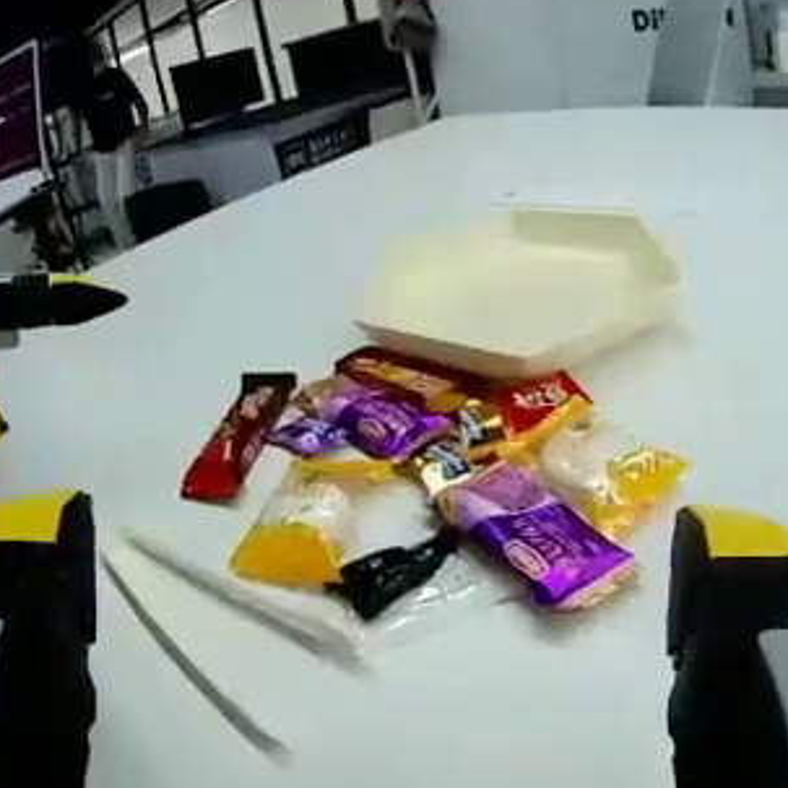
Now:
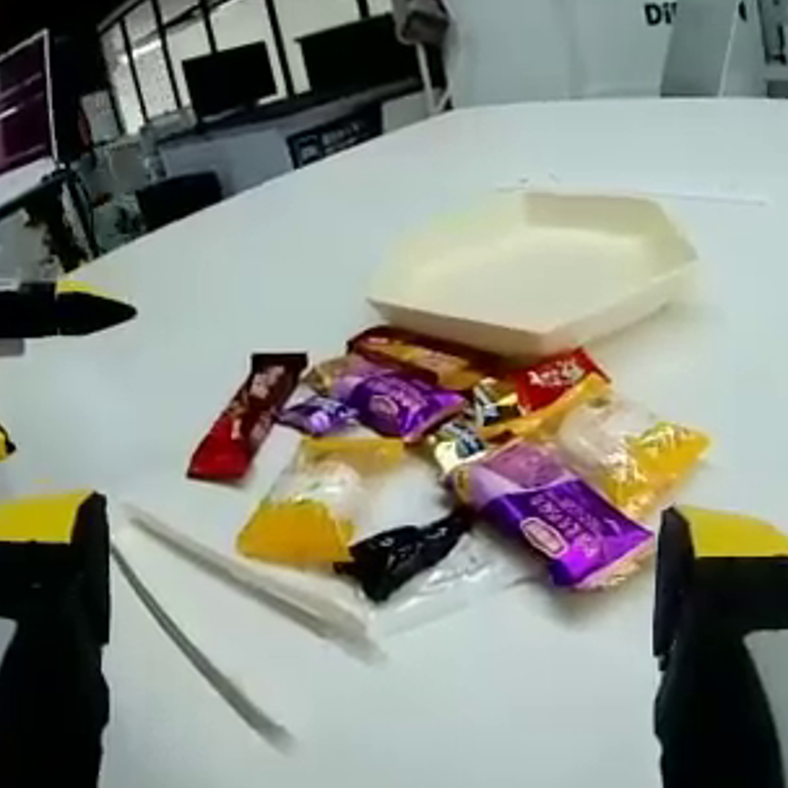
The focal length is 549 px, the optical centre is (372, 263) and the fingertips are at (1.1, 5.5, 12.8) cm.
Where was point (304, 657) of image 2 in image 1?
[298, 674]
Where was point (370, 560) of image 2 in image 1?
[360, 580]
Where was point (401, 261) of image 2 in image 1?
[389, 279]
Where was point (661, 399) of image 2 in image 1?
[642, 421]
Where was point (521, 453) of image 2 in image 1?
[505, 476]
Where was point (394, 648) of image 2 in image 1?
[384, 665]
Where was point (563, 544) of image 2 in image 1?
[544, 566]
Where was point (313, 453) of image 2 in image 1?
[303, 474]
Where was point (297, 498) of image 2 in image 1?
[289, 519]
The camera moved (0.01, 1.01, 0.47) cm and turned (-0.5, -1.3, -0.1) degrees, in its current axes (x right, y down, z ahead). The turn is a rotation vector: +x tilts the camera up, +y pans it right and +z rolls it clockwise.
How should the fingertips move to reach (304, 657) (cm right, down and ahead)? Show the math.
In image 1: (298, 674)
Lens distortion: too large to triangulate
Depth by eye ≈ 14.7 cm
Right of the camera ≈ -2.3 cm
Down from the camera ≈ 13.1 cm
From the fingertips = (right, down, depth) - fingertips = (-2.3, 13.1, 14.7) - (1.1, 5.5, 12.8) = (-3.4, 7.6, 1.9) cm
Between the fingers? no
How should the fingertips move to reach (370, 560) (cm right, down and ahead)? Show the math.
In image 1: (360, 580)
Lens distortion: too large to triangulate
Depth by eye ≈ 17.2 cm
Right of the camera ≈ -0.1 cm
Down from the camera ≈ 10.4 cm
From the fingertips = (right, down, depth) - fingertips = (-0.1, 10.4, 17.2) - (1.1, 5.5, 12.8) = (-1.2, 4.9, 4.4) cm
Between the fingers? no
